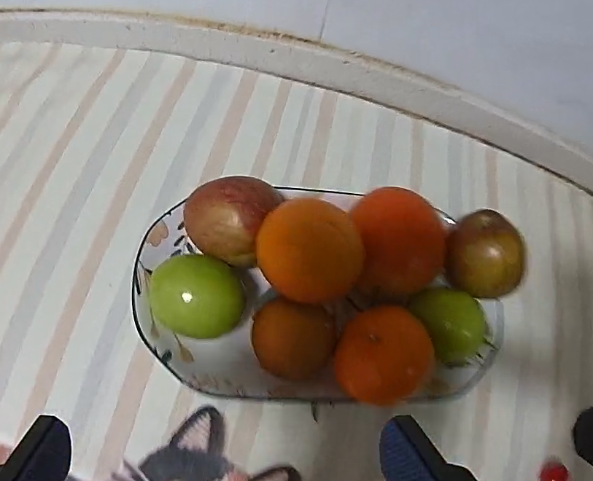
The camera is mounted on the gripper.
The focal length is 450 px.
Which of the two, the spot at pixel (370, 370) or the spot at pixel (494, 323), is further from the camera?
spot at pixel (494, 323)
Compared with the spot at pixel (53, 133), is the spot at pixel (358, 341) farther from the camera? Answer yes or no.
No
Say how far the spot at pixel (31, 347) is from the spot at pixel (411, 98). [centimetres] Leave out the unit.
40.8
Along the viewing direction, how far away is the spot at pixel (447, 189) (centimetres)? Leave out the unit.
40.7
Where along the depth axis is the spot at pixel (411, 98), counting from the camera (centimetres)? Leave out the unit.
42.9
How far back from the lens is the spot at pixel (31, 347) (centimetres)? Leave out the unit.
27.4
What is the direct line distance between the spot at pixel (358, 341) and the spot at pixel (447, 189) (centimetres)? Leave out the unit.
21.2
